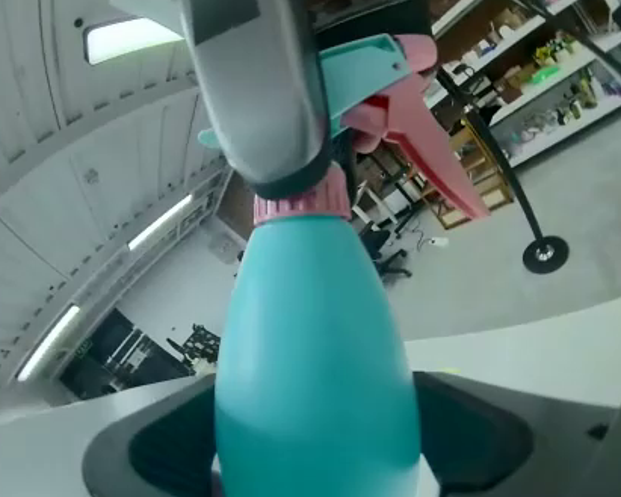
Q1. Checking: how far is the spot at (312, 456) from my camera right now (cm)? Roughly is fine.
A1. 6

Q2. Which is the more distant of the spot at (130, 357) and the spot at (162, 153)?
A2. spot at (130, 357)

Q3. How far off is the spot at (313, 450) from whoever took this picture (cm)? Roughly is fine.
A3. 6

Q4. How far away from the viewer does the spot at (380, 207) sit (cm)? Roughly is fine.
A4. 303

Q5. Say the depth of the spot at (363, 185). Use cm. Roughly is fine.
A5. 295

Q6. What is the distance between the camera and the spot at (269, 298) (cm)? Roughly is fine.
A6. 8

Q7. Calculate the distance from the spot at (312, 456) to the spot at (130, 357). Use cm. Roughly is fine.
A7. 513

